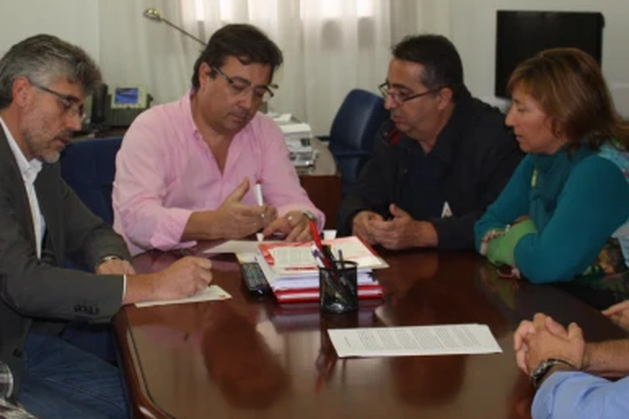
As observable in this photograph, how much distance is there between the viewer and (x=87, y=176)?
3.63m

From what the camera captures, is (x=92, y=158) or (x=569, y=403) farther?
(x=92, y=158)

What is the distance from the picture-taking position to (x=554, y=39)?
19.6 ft

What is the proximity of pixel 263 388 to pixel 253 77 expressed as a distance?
1.51 meters

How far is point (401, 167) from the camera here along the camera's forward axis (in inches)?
145

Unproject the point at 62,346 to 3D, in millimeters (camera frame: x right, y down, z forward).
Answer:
(-637, 347, 3036)

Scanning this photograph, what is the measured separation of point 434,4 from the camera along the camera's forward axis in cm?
639

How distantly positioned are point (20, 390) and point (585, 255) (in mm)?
1297

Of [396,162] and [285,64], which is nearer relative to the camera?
[396,162]

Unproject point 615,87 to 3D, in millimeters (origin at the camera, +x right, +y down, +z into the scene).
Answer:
(1560, -636, 6338)

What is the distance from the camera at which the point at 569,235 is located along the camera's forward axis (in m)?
2.65

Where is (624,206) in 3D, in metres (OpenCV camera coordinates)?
(0.69, -0.01, 2.73)

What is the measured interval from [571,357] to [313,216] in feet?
4.94

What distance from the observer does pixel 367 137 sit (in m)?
5.46

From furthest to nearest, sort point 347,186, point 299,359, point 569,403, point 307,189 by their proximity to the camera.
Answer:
point 347,186
point 307,189
point 299,359
point 569,403

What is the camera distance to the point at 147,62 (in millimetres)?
6193

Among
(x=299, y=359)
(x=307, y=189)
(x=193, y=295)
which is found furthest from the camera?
(x=307, y=189)

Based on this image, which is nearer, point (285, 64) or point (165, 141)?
point (165, 141)

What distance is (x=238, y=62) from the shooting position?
11.0 ft

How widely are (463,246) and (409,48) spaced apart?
0.73 meters

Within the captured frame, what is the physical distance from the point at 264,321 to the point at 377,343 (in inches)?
10.9

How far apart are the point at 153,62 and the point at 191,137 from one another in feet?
9.31

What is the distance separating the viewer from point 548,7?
6572mm
